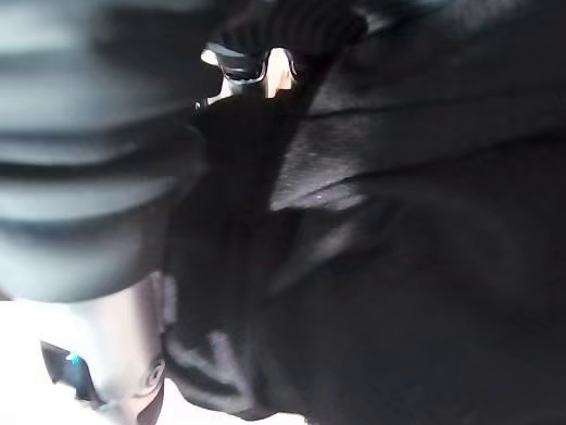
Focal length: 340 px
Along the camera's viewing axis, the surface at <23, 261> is 7.7 cm out.
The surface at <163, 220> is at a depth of 8.6 cm.
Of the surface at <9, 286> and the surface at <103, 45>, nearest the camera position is the surface at <103, 45>.
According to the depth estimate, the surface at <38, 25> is 5.3 cm from the camera.
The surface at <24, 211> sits 7.1 cm from the camera.
